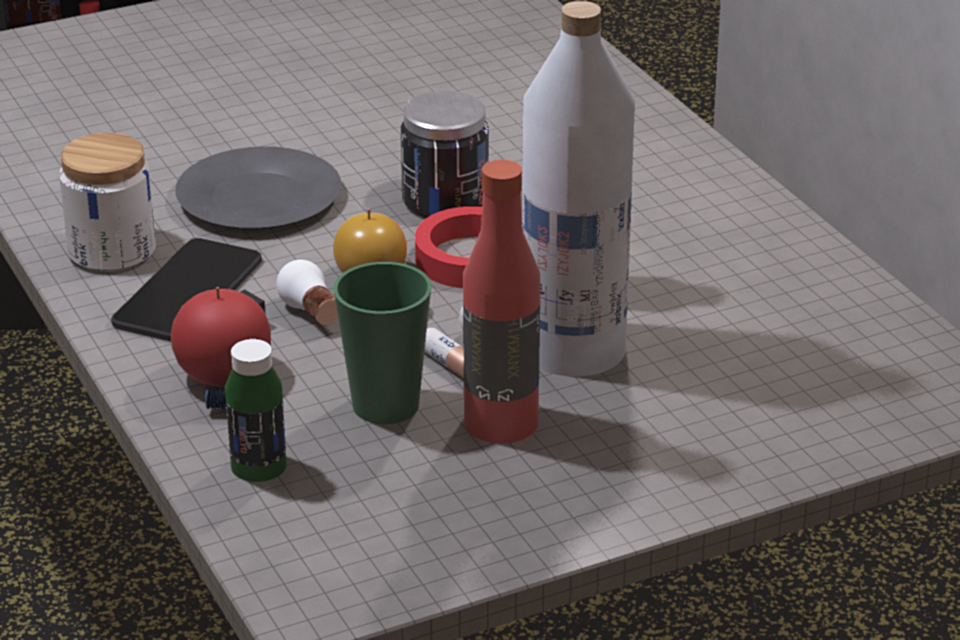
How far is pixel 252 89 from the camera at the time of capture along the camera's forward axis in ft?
7.843

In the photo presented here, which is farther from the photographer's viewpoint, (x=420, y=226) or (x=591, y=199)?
(x=420, y=226)

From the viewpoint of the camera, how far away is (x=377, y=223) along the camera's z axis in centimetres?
204.6

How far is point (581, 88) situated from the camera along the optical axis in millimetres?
1823

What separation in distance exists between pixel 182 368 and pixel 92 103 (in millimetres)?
532

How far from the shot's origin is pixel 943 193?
3.032 meters

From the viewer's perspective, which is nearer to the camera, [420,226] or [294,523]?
[294,523]

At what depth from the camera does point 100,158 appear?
6.735ft

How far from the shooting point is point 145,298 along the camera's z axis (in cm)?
203.9

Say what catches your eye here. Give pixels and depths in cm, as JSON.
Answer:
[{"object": "cup", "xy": [383, 337], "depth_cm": 183.8}, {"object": "plate", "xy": [258, 187], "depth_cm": 221.2}]

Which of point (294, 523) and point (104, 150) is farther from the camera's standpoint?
point (104, 150)

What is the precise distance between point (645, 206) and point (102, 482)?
1.093 meters

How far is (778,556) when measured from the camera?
288.9 cm

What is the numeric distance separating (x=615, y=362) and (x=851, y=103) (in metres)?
1.319

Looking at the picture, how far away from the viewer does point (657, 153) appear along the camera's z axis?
2275mm

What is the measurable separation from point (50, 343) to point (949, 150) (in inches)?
49.42

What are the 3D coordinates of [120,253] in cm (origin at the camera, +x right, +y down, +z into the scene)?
(-31.6, -5.8, 207.8)

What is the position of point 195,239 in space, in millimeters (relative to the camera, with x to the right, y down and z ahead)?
(-256, -72, 2123)
